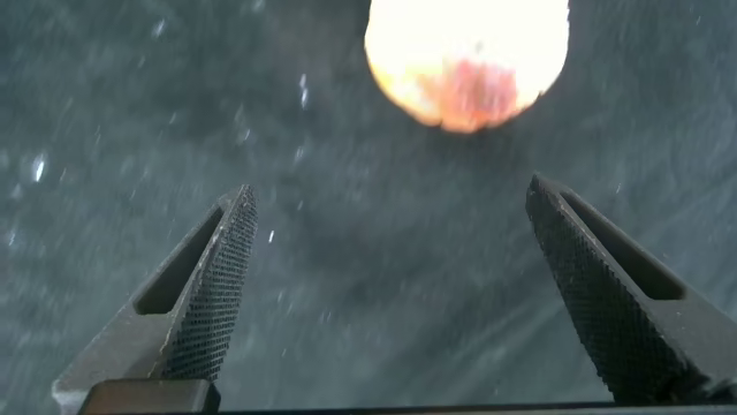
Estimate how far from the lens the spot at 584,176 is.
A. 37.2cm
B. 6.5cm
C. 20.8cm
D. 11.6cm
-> C
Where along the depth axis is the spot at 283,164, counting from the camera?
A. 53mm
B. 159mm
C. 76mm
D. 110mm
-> B
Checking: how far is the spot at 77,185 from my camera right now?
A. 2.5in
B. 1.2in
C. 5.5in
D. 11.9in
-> C
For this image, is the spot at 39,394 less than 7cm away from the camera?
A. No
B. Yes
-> A
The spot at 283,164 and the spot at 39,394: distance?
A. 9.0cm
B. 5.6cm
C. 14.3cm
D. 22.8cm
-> C
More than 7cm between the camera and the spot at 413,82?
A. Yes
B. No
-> A
